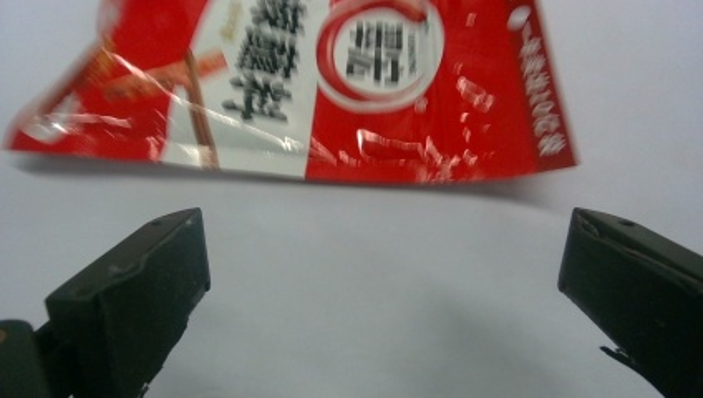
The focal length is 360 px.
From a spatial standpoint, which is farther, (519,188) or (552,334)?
(519,188)

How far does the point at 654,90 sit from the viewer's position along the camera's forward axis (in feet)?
0.575

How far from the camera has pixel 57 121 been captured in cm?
14.8

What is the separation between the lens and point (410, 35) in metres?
0.182

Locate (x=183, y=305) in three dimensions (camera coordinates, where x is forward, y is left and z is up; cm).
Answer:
(7.7, 3.6, -2.3)

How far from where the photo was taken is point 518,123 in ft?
0.475

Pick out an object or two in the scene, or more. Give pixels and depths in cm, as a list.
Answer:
- packet (332,82): 17.1 cm

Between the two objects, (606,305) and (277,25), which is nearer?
(606,305)

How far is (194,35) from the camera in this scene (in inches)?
6.64

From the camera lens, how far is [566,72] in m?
0.181

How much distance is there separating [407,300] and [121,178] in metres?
0.131

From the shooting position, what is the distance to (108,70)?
0.156 meters

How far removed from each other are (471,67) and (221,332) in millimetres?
152

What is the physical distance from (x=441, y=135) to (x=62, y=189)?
0.536 ft

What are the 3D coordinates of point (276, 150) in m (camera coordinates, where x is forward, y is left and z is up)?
(0.154, 0.032, 0.021)

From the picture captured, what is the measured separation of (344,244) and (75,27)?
19.8 cm

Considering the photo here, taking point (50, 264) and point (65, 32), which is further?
point (65, 32)

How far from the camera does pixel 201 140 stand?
15.1cm
